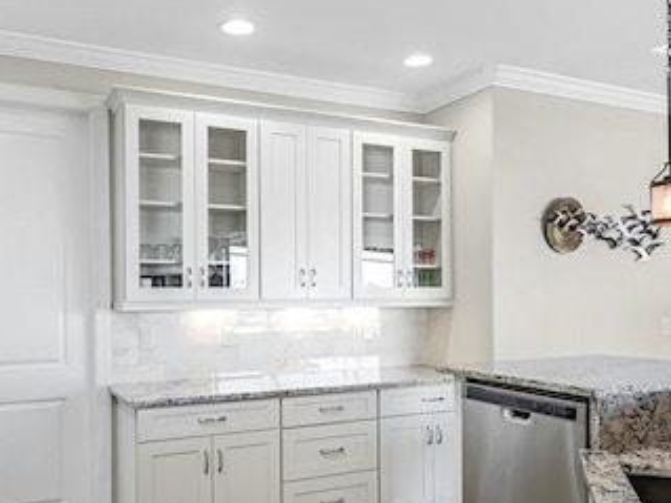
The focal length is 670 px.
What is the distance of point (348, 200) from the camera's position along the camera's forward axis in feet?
13.6

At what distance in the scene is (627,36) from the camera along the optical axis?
362 centimetres

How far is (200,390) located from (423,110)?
2502mm

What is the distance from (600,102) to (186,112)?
8.68 ft

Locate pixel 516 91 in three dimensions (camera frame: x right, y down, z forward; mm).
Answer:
(1078, -948, 4204)

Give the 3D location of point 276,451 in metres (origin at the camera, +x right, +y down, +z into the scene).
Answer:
(-0.31, 1.05, 3.42)

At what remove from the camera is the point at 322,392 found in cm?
354

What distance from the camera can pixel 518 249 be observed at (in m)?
4.14

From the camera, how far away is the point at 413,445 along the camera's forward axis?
12.6ft

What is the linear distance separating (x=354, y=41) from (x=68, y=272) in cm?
197

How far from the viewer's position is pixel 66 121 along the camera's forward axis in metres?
3.65

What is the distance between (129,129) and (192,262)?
2.49 ft

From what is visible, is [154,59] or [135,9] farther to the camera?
[154,59]

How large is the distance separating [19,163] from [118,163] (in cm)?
52

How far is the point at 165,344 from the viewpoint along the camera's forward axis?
3.79 metres

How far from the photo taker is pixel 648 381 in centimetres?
233

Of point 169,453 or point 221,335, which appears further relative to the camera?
point 221,335

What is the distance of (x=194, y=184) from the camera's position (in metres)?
3.66

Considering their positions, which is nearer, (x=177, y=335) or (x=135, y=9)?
(x=135, y=9)

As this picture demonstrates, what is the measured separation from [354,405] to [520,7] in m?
2.14

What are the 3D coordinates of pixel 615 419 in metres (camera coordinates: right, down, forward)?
(0.92, 0.56, 2.23)
